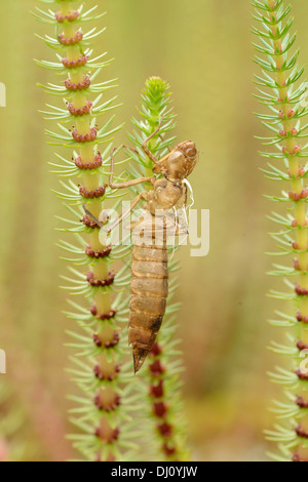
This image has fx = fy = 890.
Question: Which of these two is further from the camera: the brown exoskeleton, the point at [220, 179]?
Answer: the point at [220, 179]

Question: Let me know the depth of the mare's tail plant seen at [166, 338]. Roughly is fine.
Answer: 16 cm

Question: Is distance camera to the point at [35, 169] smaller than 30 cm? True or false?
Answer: true

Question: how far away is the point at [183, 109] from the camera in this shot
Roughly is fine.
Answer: 22 cm

